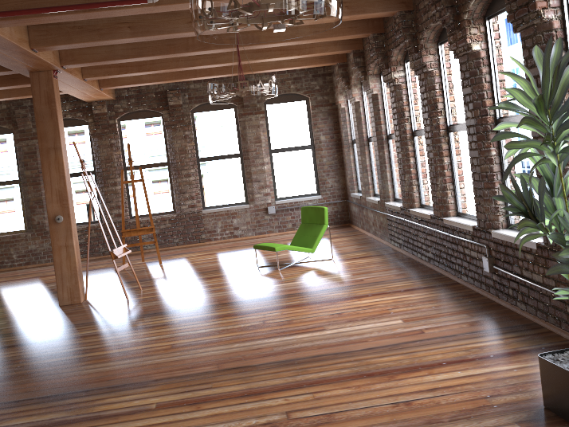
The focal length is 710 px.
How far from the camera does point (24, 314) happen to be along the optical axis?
9146mm

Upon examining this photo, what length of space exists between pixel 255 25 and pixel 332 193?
1052cm

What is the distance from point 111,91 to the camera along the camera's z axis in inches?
533

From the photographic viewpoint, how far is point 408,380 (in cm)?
493

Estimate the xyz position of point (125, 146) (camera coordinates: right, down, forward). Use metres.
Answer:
(-3.21, -1.35, 14.23)

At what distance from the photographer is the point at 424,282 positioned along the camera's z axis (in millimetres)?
8066

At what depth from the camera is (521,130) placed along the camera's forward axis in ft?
20.0

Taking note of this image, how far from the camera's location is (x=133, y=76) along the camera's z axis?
1210 centimetres

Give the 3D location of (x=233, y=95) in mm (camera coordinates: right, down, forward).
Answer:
(-561, -1283, 7650)

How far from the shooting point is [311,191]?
47.9ft

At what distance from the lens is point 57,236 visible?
9324 millimetres

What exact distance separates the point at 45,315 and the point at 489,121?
5.80 meters

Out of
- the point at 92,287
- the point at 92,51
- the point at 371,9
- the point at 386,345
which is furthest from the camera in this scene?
the point at 92,287

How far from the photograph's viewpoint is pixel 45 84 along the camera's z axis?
9152mm

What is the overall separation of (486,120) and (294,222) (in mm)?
8115

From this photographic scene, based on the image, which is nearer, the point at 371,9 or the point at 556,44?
the point at 556,44

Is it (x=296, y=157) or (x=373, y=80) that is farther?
(x=296, y=157)

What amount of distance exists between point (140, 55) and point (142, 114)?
5.04 metres

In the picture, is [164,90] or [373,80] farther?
[164,90]

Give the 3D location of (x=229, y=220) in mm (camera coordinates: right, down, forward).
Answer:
(-1120, 132, 14347)

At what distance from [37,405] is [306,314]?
2.79 m

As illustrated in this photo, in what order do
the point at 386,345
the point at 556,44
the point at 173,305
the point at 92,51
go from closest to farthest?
the point at 556,44, the point at 386,345, the point at 173,305, the point at 92,51

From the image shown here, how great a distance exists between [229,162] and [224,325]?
7559 millimetres
